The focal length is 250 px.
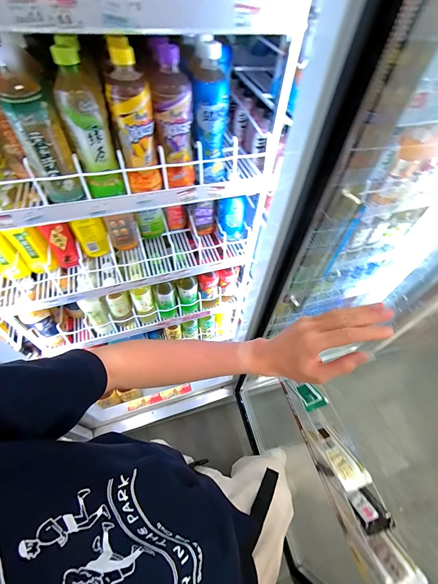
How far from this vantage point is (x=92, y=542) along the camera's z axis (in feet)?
0.73

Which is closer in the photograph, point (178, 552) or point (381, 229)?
point (178, 552)

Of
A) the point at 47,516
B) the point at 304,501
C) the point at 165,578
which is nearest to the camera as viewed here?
the point at 47,516

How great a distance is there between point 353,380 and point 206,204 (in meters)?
1.04

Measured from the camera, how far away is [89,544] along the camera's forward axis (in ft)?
0.71

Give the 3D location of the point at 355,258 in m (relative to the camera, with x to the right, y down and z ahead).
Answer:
(0.529, -0.129, 0.978)

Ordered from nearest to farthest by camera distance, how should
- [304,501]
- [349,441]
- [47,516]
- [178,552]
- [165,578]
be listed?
[47,516] → [165,578] → [178,552] → [349,441] → [304,501]

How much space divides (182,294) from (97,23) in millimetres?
617

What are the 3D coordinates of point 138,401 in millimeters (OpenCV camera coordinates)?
(-372, 508, 1166)

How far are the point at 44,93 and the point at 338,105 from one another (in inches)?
16.26

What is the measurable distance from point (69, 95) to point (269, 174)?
39.6cm

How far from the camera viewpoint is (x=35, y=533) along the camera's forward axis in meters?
0.19

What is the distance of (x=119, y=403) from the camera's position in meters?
1.15

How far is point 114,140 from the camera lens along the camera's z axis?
0.43m

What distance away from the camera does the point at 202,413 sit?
1.38m

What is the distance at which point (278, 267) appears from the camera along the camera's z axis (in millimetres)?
522

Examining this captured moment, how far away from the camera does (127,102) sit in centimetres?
38.6

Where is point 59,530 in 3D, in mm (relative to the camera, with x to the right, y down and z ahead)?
(-128, 192, 202)

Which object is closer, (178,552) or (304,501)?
(178,552)

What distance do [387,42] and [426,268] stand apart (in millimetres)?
946

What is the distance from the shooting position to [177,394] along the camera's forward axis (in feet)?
3.92

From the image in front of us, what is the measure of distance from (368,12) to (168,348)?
429 mm
